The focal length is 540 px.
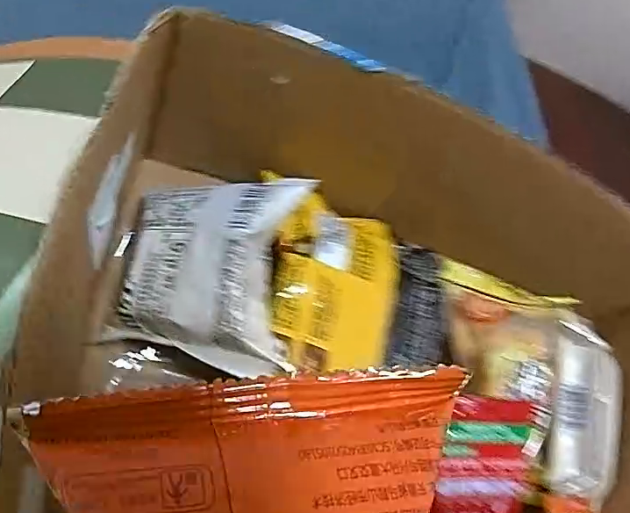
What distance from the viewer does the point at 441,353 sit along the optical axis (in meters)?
0.267

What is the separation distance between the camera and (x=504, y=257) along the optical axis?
0.301 m

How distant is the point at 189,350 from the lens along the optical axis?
205 mm

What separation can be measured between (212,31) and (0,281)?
0.477ft

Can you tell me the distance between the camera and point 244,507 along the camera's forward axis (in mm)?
75

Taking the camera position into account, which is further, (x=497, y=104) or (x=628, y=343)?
(x=497, y=104)

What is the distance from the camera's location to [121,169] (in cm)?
20.9

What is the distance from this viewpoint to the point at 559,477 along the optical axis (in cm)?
26.5

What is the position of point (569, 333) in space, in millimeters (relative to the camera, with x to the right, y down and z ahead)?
(152, 38, 294)

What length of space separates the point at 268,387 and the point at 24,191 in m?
0.216

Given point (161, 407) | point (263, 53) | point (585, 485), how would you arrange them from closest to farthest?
point (161, 407) → point (263, 53) → point (585, 485)

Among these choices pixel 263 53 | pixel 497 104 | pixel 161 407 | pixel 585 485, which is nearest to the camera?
pixel 161 407

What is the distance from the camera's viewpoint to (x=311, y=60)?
0.202 m

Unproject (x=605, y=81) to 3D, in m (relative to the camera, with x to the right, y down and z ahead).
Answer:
(1.171, -0.784, 1.898)

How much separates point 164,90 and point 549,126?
1.776m

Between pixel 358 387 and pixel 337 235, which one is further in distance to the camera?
pixel 337 235

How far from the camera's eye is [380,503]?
0.263ft

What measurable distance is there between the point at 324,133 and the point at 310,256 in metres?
0.056

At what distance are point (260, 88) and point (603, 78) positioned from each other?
2161 millimetres

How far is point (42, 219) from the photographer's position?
239 millimetres

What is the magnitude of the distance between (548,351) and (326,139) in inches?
6.59

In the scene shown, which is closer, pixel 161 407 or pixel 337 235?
pixel 161 407

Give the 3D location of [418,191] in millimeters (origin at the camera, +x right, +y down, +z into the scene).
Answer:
(51, -34, 263)
